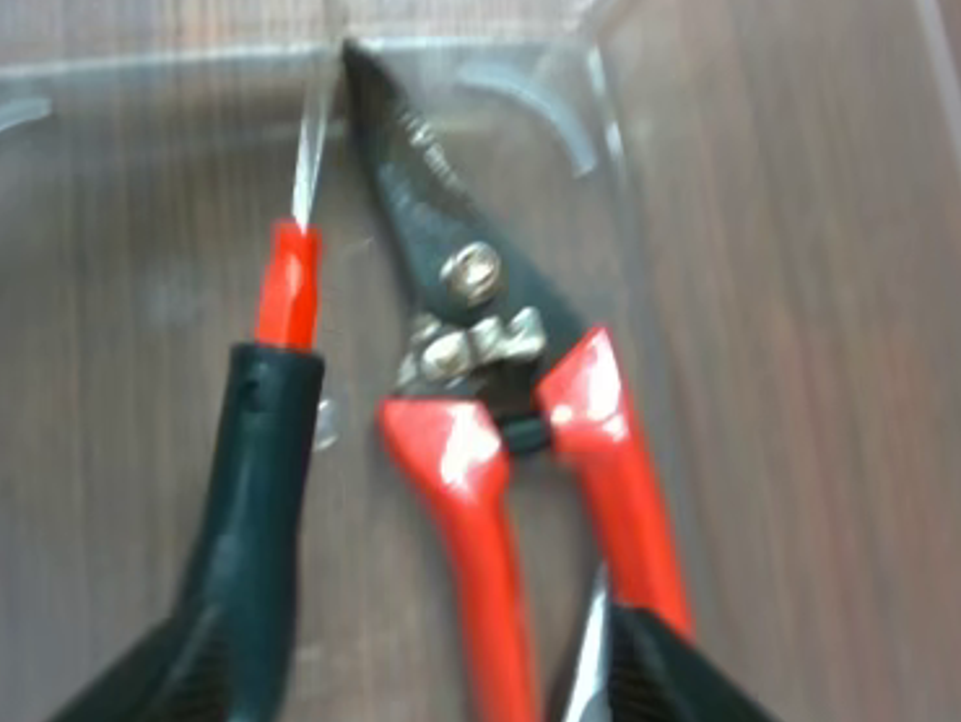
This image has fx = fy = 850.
How distant is the container at [751, 74] from the gripper fingertips in centimeters?
17.8 centimeters.
How distant is the pliers at [510, 390] from the gripper fingertips in centimeters?
8.3 centimeters.
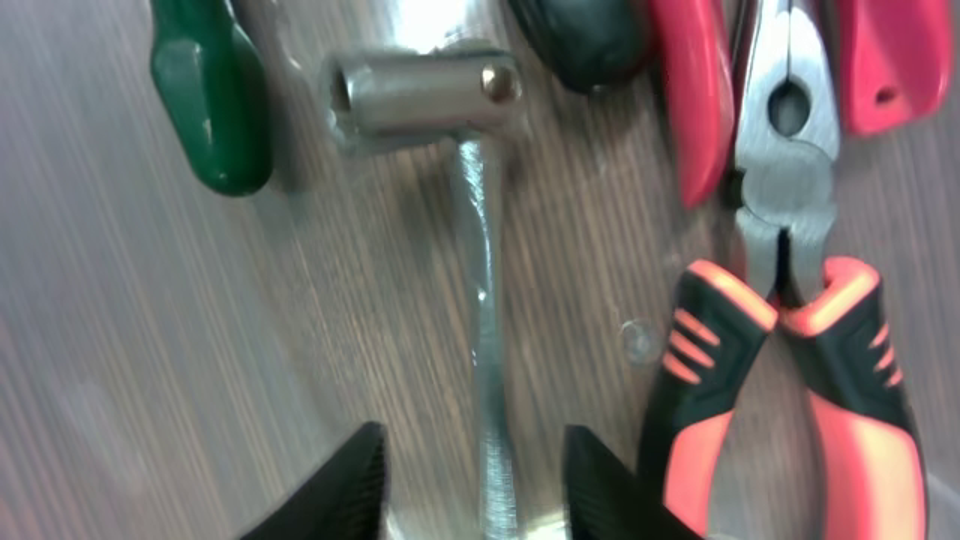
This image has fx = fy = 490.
How distant is the green screwdriver at [204, 59] from the gripper fingertips in centimeters?
9.4 centimeters.
How distant is the pliers at [812, 291] from the gripper fingertips in centimeters?
7.4 centimeters.
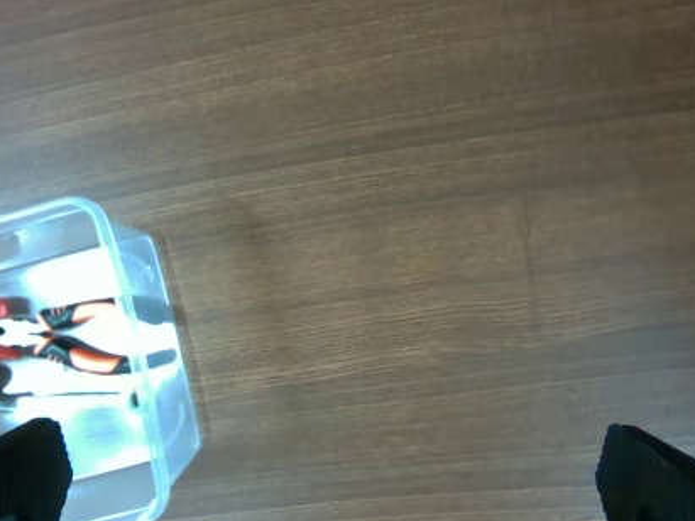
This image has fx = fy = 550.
How distant is the container at [51, 256] from the gripper fingertips in centimeters?
37.2 centimeters.
